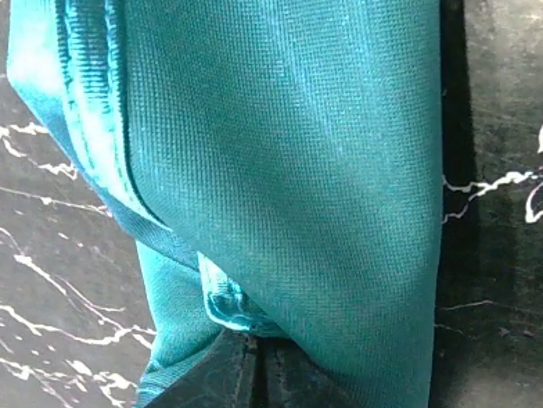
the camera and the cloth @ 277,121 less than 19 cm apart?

Yes.

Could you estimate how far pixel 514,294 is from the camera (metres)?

0.113

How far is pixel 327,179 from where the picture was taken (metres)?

0.103

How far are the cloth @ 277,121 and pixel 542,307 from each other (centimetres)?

6.1

